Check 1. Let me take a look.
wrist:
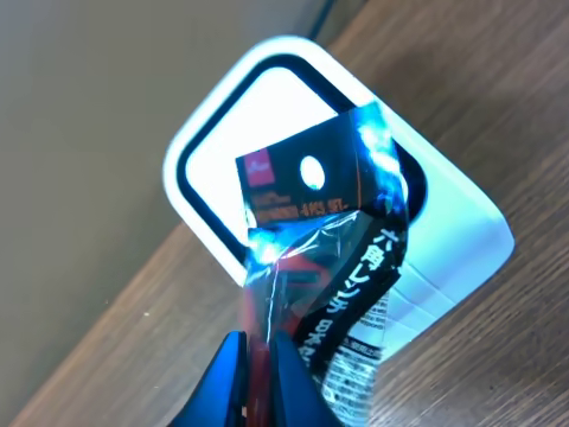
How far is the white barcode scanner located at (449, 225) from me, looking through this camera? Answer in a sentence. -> Along the camera's viewing axis, the white barcode scanner located at (449, 225) is 13.4 centimetres out.
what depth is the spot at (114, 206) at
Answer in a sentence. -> The z-distance from the camera to the spot at (114, 206) is 24.7 centimetres.
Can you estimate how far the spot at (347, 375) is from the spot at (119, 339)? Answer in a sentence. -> The actual distance between the spot at (119, 339) and the spot at (347, 375) is close to 23.5 centimetres.
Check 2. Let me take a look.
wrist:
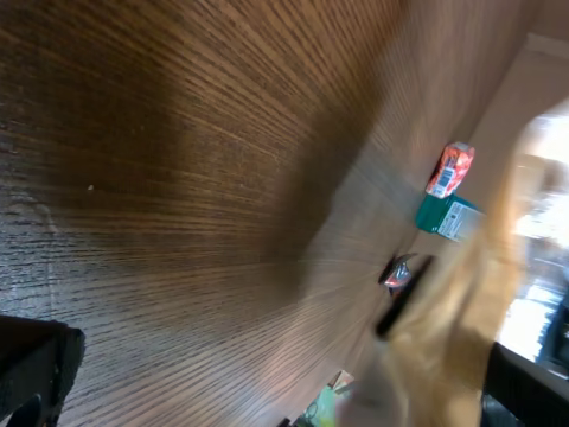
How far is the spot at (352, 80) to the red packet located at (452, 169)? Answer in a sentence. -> The direct distance between the spot at (352, 80) and the red packet located at (452, 169) works out to 39.2 centimetres.
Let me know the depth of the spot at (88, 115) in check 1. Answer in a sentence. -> Relative to the camera, the spot at (88, 115) in check 1 sits at a depth of 19.7 centimetres.
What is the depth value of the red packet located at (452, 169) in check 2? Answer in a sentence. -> The red packet located at (452, 169) in check 2 appears at a camera distance of 51.6 centimetres.
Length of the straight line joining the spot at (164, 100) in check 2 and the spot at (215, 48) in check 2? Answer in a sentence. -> The segment joining the spot at (164, 100) in check 2 and the spot at (215, 48) in check 2 has a length of 1.9 centimetres.
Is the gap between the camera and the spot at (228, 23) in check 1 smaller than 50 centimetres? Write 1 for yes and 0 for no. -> 1
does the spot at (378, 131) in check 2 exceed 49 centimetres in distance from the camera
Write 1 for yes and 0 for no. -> 0
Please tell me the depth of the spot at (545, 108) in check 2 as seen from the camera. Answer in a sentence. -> The spot at (545, 108) in check 2 sits 75.1 centimetres from the camera.
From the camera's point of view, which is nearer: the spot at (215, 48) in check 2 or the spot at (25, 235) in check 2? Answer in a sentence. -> Comparing how far the spot at (215, 48) in check 2 and the spot at (25, 235) in check 2 are from the camera, the nearer is the spot at (25, 235) in check 2.
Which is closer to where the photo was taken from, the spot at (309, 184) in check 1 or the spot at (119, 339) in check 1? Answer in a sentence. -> Out of the spot at (309, 184) in check 1 and the spot at (119, 339) in check 1, closest to the camera is the spot at (309, 184) in check 1.
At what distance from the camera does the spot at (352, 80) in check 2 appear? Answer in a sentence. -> The image puts the spot at (352, 80) in check 2 at a depth of 17.2 centimetres.
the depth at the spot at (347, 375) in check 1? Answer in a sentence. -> Looking through the camera, the spot at (347, 375) in check 1 is about 10.6 centimetres away.
